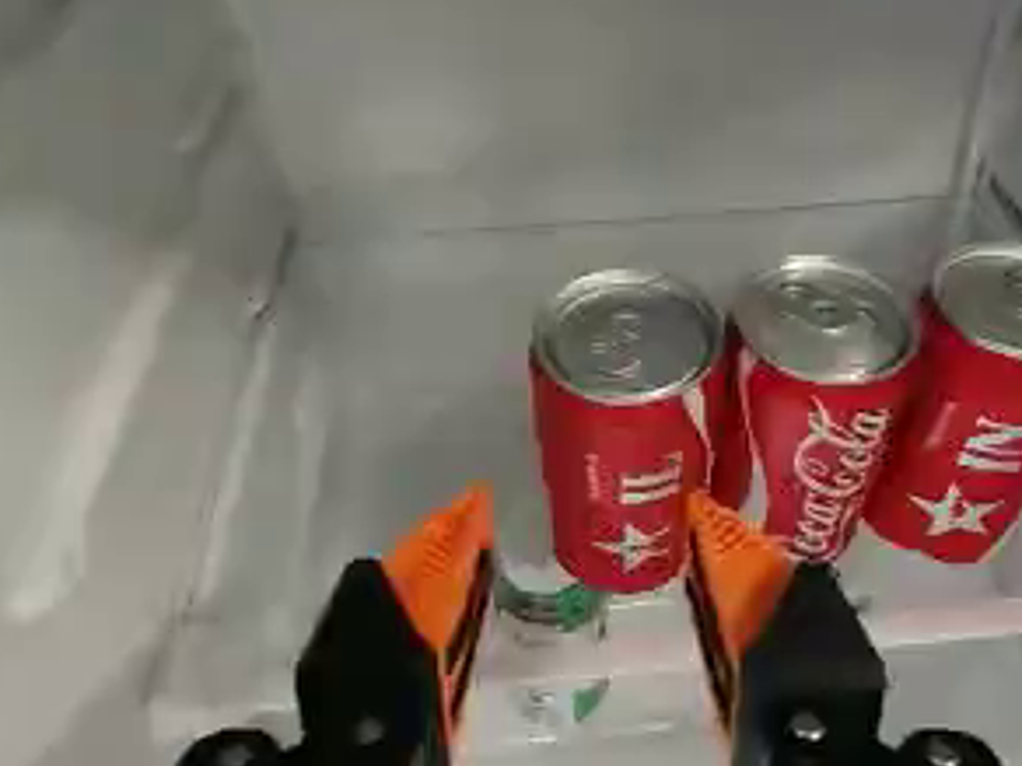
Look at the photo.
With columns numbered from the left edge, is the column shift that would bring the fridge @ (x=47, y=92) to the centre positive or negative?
positive
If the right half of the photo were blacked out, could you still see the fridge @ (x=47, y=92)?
yes
